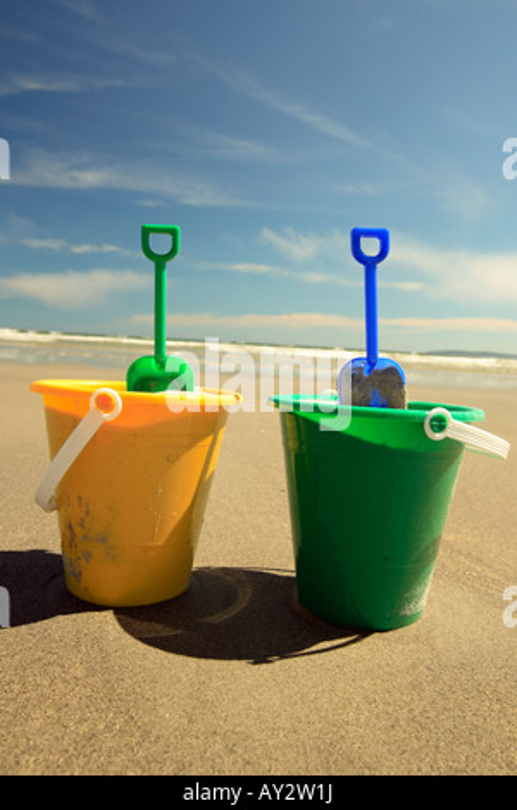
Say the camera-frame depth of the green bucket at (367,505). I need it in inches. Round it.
27
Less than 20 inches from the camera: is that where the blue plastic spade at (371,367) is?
nope
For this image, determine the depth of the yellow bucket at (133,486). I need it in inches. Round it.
28
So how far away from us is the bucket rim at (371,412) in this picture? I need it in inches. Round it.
26
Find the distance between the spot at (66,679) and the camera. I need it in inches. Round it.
24
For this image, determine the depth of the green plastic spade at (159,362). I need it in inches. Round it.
29
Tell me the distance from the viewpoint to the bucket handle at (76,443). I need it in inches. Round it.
27
